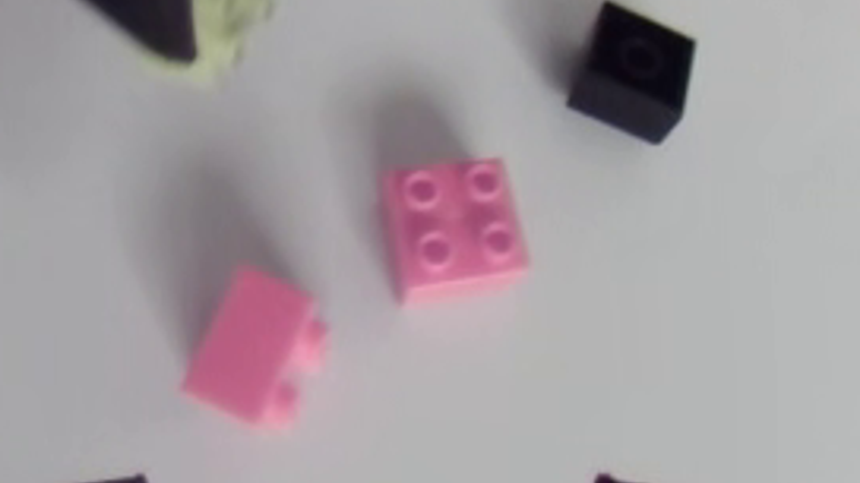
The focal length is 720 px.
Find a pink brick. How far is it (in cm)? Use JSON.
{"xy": [447, 203], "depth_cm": 17.7}
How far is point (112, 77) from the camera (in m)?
0.203
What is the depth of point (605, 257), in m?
0.198
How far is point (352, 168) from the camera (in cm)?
20.0
